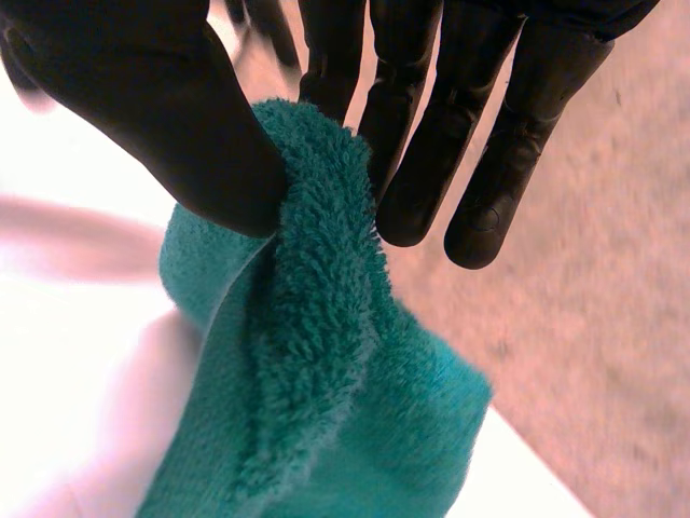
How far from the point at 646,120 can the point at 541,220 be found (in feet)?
0.573

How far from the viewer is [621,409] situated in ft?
1.817

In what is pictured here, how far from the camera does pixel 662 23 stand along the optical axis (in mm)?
531

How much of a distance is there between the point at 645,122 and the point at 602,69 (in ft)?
0.302

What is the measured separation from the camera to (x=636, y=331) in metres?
0.545

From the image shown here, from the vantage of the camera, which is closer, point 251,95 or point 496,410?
point 496,410

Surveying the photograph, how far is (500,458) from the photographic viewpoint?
1.815 feet

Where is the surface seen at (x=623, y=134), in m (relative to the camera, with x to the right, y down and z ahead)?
(0.370, -0.159, 0.552)

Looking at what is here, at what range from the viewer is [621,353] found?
0.553 m

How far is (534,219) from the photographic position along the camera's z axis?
61.0 cm

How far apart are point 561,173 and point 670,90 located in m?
0.153

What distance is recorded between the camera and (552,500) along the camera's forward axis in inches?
21.54

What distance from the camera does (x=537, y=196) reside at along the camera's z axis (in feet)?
1.994

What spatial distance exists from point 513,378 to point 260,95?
719mm

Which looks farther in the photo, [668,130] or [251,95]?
[251,95]

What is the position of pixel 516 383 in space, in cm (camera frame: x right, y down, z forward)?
(25.9, 18.9, 62.2)

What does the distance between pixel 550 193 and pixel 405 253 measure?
0.236 m

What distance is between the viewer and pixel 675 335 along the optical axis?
1.719 ft

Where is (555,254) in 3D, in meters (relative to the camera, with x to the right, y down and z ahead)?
(0.302, -0.002, 0.595)

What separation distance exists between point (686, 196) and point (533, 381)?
0.308 metres
